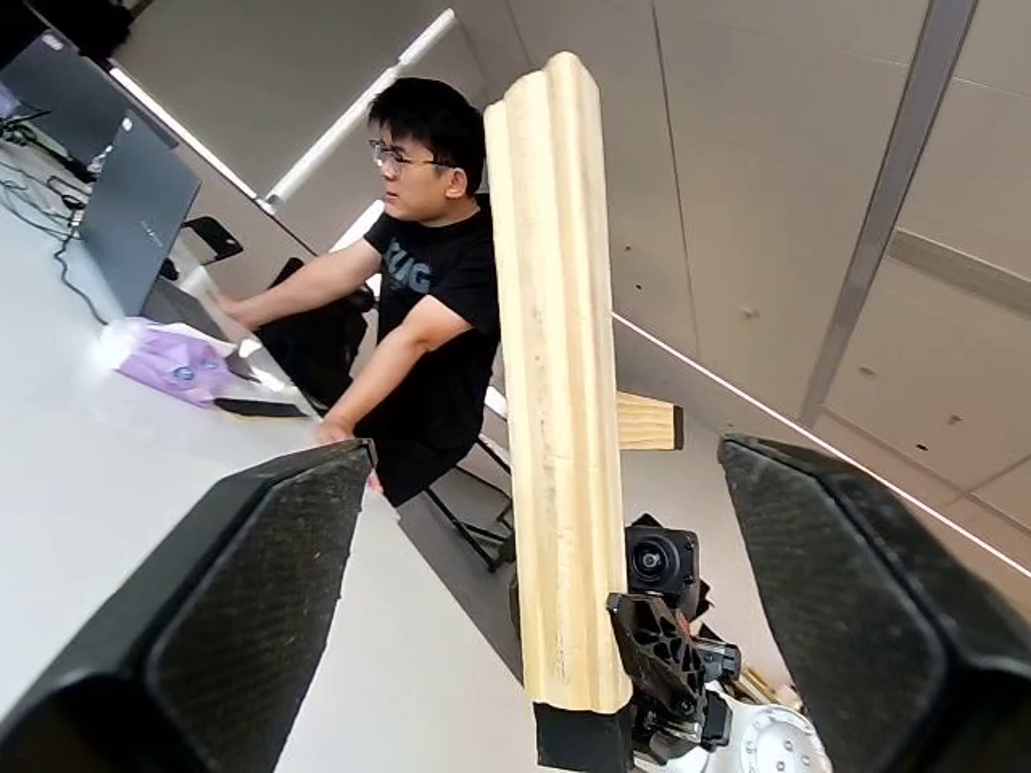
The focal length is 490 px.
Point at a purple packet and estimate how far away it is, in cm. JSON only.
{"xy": [178, 363], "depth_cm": 62.8}
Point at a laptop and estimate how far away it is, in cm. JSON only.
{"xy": [140, 234], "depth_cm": 74.9}
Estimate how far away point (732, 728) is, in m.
0.26
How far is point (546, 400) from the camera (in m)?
0.16
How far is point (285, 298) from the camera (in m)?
1.15
